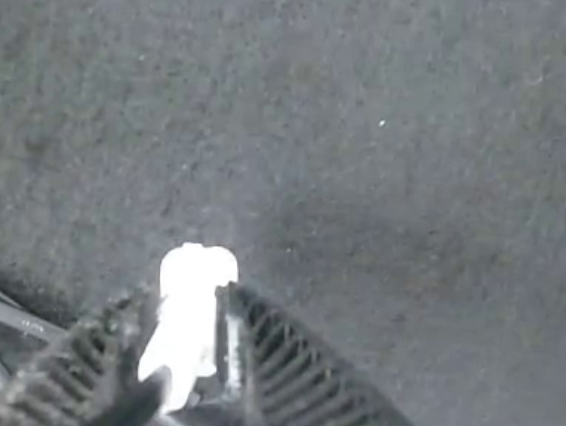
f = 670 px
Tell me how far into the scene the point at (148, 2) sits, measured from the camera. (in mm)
157 mm.
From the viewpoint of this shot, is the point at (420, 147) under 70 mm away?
No.
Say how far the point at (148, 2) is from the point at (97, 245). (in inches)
2.4 in.
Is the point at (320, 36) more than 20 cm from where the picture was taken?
No.
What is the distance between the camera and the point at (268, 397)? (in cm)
10.0 cm.
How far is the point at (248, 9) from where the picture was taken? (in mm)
160 mm.
